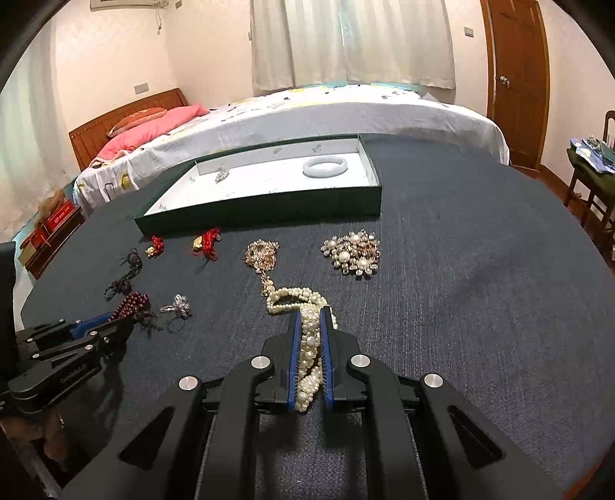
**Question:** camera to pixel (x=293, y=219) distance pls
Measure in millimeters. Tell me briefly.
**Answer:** The estimated depth of pixel (x=293, y=219) from the camera is 251 mm.

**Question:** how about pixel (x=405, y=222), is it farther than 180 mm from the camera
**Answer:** Yes

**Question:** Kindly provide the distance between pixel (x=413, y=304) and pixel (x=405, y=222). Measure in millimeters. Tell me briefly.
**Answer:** The vector from pixel (x=413, y=304) to pixel (x=405, y=222) has a length of 101 mm.

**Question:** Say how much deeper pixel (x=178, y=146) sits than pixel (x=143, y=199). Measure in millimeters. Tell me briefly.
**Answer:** In this image, pixel (x=178, y=146) is behind pixel (x=143, y=199) by roughly 236 mm.

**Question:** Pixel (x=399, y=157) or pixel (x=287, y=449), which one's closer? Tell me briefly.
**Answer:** Of pixel (x=287, y=449) and pixel (x=399, y=157), the camera is closer to pixel (x=287, y=449).

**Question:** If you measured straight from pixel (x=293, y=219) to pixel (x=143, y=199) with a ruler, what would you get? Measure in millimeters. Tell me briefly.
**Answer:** Straight-line distance, pixel (x=293, y=219) to pixel (x=143, y=199): 398 mm.

